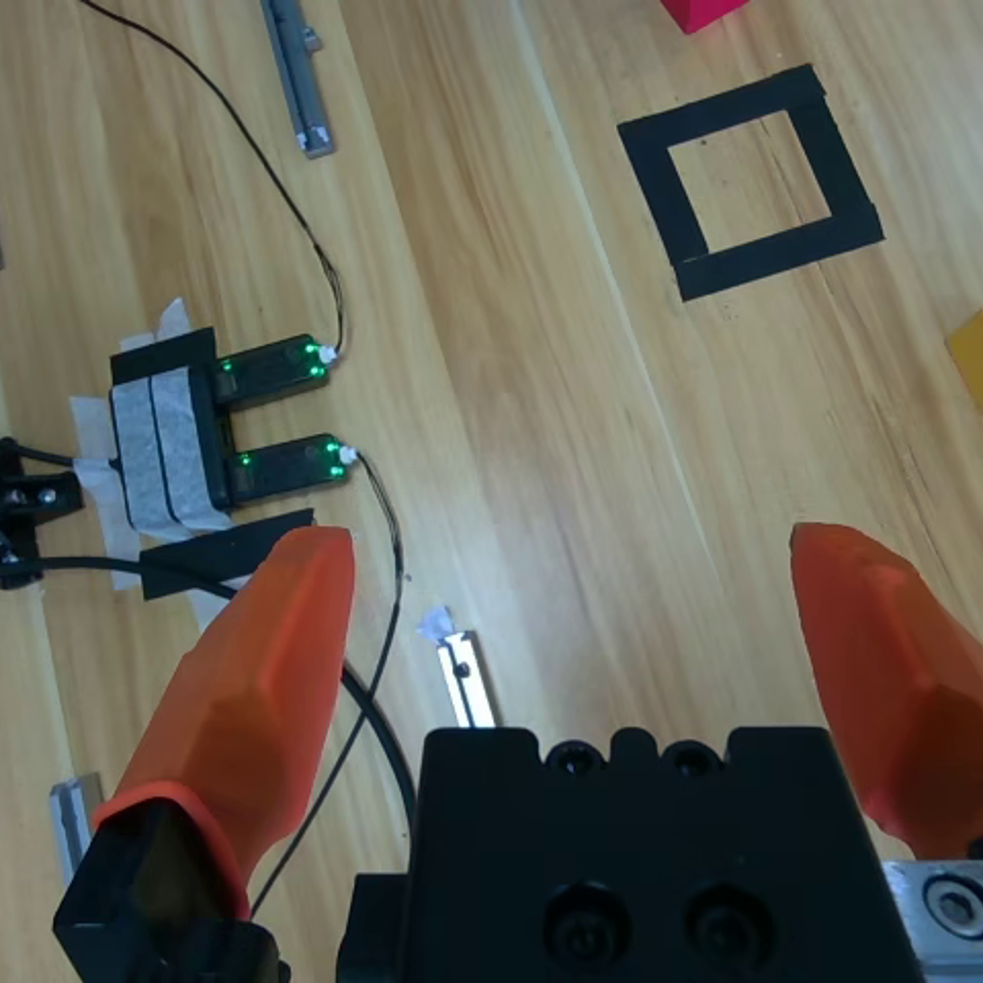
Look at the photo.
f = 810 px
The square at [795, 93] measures 10 cm across.
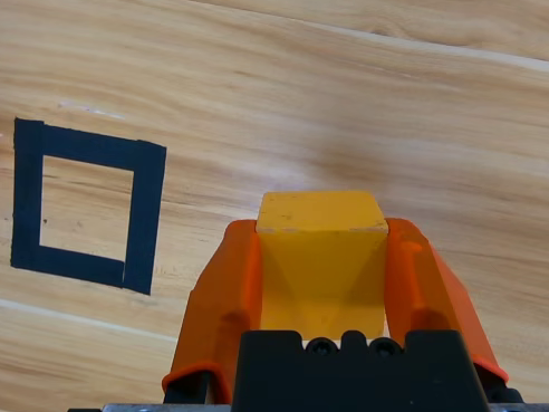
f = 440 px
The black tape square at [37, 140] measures 10 cm across.
